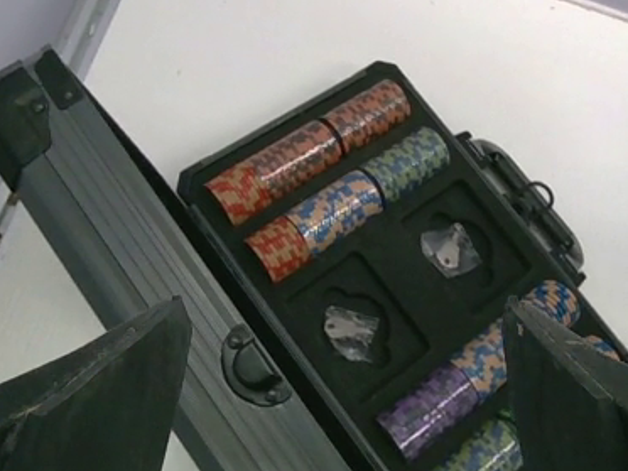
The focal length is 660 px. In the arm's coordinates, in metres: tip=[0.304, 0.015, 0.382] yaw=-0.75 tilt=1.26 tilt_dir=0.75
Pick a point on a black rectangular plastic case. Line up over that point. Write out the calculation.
Black rectangular plastic case: at (276, 421)
Spot straight below the gripper: (296, 390)
Error right in the picture ≈ -0.007 m
Error up in the picture ≈ -0.010 m
Picture right, in the arm's axes = (cos(yaw), sin(yaw)) = (cos(-0.75), sin(-0.75)) = (0.732, -0.682)
Picture up, in the arm's axes = (-sin(yaw), cos(yaw)) = (0.682, 0.732)
Move = error right × picture right + error up × picture up = -0.007 × (0.732, -0.682) + (-0.010) × (0.682, 0.732) = (-0.012, -0.003) m
Target = tip + move = (0.304, 0.015) + (-0.012, -0.003) = (0.292, 0.012) m
Distance to move = √((-0.012)² + (-0.003)²) = 0.012 m
Lined up before moving (within 0.02 m)? 0.012 < 0.02, so yes
